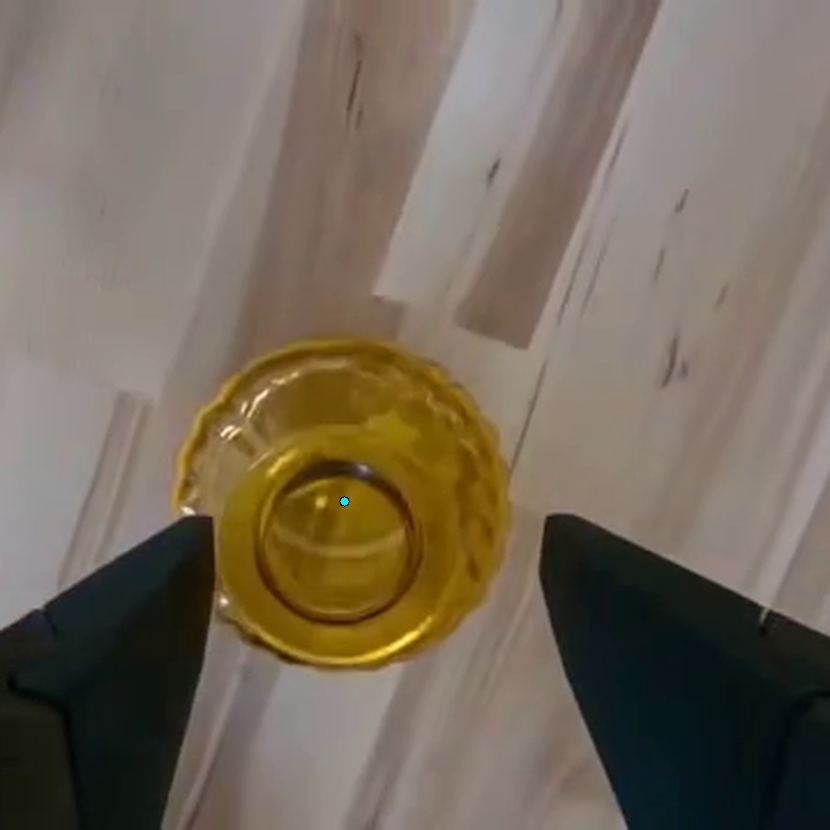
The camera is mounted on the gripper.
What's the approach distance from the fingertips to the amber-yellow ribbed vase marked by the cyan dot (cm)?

0.6 centimeters

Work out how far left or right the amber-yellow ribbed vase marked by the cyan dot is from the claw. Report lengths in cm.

Left by 0.6 centimeters

